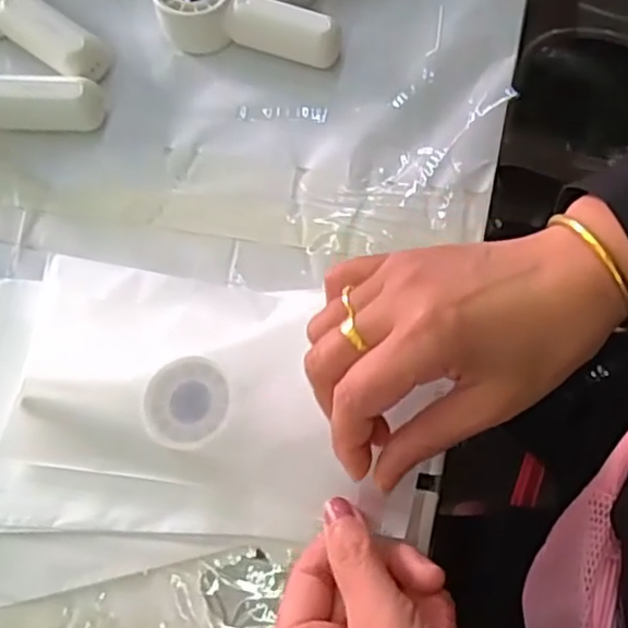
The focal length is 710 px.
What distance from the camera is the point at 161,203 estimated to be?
42.0 cm

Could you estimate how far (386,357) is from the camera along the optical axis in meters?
0.275

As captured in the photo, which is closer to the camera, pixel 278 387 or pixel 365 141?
pixel 278 387

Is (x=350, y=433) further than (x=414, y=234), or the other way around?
(x=414, y=234)

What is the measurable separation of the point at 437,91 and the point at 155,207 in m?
0.179

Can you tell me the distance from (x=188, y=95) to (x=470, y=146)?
0.565ft

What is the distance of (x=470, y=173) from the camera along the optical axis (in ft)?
1.317

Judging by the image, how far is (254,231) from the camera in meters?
0.409

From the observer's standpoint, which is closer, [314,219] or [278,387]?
[278,387]

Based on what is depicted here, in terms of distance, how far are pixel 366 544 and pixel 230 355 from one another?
0.369ft

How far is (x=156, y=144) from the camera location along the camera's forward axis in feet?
1.417

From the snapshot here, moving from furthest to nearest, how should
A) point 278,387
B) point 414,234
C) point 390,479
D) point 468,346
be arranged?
point 414,234, point 278,387, point 390,479, point 468,346

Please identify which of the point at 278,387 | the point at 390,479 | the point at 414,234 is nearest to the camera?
the point at 390,479

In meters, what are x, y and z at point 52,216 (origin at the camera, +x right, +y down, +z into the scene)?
(-0.146, -0.056, 0.427)

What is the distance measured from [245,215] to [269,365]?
102mm

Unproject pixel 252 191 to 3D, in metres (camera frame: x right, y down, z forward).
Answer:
(-0.034, -0.071, 0.415)

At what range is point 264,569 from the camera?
0.357 m

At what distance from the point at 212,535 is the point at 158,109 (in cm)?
24.9

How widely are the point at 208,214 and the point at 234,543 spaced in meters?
0.179

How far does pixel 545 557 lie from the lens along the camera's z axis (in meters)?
0.403

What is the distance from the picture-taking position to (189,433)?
0.345 metres

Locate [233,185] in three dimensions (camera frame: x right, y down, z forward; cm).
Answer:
(-4.5, -7.4, 41.8)

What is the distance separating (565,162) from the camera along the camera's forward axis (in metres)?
1.028
